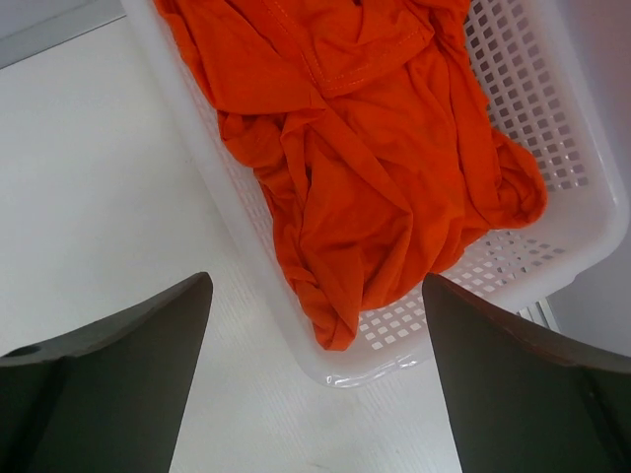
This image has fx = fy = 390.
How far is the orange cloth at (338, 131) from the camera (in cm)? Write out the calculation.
Actual size ≈ 20.0 cm
Endpoints: (254, 172), (470, 70)
Size in the image = √((470 - 254)² + (172 - 70)²) = 239 px
Depth = focal length · actual size / size in the image = 390 · 20.0 / 239 = 32.6 cm
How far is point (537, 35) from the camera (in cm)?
26.9
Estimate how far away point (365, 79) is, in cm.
30.0
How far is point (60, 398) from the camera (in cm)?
6.4
